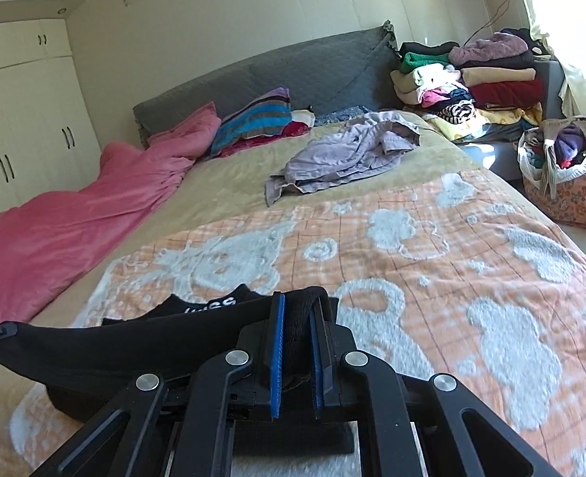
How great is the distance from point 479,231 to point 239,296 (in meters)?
0.410

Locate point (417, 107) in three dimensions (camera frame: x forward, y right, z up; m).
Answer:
(1.482, 0.741, 0.777)

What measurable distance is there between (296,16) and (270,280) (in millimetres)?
2180

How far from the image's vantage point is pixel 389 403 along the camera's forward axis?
2.27 inches

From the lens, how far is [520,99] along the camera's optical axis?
1084 mm

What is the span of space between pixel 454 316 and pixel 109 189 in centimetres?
121.4

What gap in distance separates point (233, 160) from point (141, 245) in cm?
85.7

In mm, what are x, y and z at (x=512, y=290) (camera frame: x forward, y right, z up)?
(287, 281, -70)

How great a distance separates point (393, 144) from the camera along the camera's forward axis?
77.8 cm

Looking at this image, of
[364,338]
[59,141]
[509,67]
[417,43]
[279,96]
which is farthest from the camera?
[59,141]

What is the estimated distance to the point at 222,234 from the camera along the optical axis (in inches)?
27.19

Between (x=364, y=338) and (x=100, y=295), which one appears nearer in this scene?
(x=364, y=338)

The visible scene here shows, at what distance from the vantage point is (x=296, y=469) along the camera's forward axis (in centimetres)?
20.0

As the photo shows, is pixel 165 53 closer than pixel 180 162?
No

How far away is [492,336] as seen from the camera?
0.823ft

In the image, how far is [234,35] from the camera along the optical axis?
1861 millimetres

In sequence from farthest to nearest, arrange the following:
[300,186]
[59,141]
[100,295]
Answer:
1. [59,141]
2. [300,186]
3. [100,295]

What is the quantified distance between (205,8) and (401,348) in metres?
2.637

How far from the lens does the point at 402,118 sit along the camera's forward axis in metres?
0.826

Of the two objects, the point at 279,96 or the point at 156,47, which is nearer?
the point at 279,96

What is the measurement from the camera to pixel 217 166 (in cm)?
152.5

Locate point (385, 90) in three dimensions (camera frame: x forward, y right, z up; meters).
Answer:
(1.746, 0.644, 1.028)

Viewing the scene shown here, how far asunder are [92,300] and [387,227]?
2.274ft
